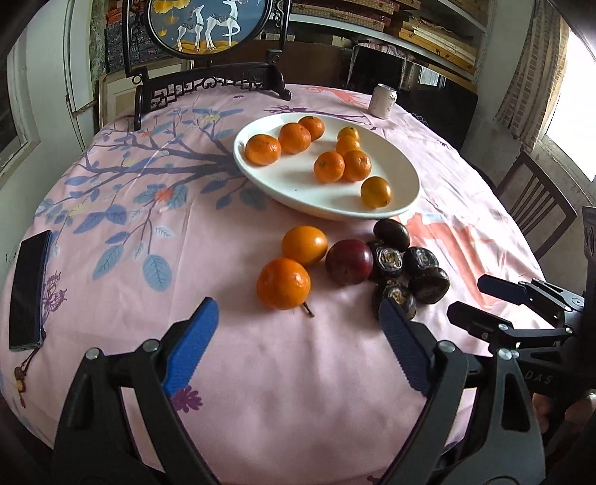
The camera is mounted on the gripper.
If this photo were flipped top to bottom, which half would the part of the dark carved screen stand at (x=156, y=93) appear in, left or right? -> left
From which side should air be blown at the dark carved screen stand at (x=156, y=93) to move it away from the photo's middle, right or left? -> right
